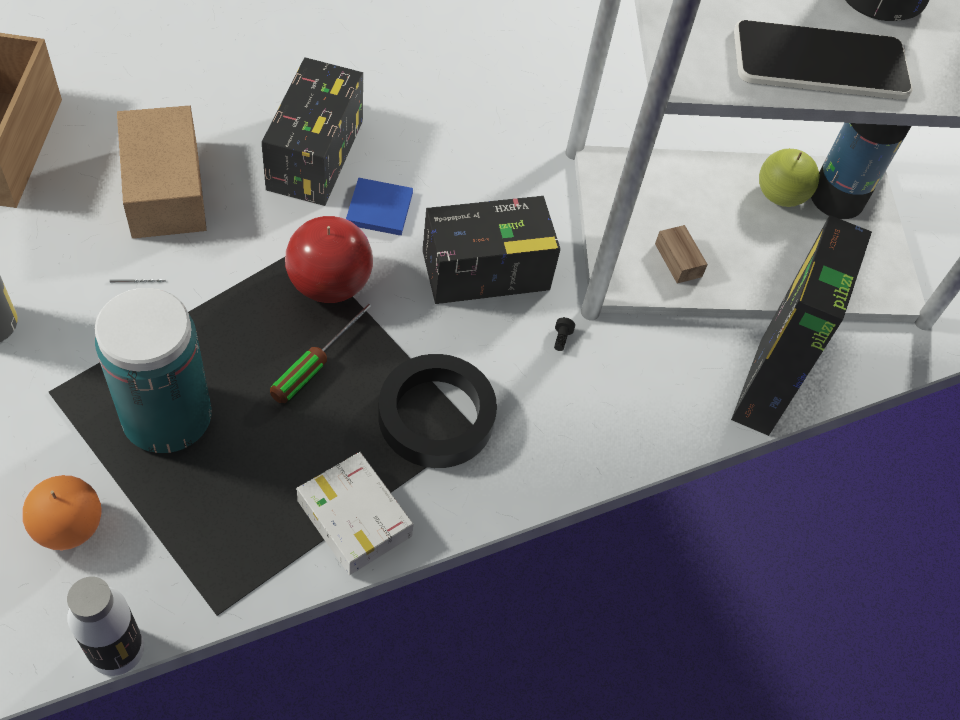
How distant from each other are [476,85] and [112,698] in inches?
40.30

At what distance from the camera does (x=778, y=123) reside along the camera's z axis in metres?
1.311

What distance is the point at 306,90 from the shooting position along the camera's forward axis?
116.6cm

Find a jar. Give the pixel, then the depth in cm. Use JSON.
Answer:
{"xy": [153, 369], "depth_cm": 89.6}

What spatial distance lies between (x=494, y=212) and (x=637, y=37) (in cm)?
39.6

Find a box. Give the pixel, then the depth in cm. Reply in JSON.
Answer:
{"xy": [802, 324], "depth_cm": 94.3}

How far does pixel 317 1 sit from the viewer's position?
4.418 feet

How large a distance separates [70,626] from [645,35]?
25.35 inches

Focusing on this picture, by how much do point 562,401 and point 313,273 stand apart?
0.262 metres

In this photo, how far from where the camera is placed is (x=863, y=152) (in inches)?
44.92

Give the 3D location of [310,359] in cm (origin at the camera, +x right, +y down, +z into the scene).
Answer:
(-15.6, 0.0, 105.2)

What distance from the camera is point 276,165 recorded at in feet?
3.761

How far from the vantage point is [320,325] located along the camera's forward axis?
109.8cm

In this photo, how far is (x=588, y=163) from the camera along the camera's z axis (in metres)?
1.231

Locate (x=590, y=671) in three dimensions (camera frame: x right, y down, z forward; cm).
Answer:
(16.9, 47.6, 174.1)

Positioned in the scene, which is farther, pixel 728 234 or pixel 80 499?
pixel 728 234

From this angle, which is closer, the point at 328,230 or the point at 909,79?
the point at 909,79

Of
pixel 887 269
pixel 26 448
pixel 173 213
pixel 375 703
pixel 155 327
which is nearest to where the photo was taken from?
pixel 155 327

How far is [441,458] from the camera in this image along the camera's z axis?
39.83 inches
